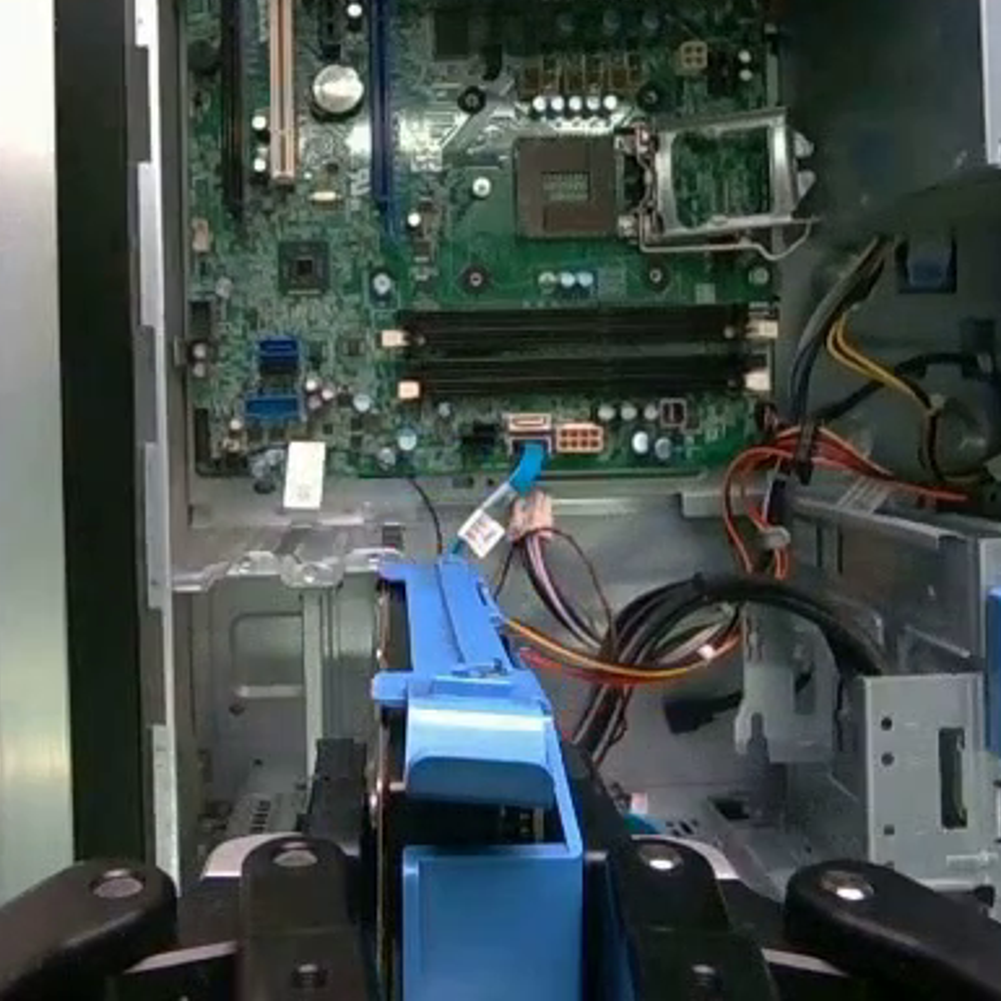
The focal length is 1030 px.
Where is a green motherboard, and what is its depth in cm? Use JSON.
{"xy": [479, 162], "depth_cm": 42.9}
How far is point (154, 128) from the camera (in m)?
0.280
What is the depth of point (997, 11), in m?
0.290
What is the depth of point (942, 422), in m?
0.436
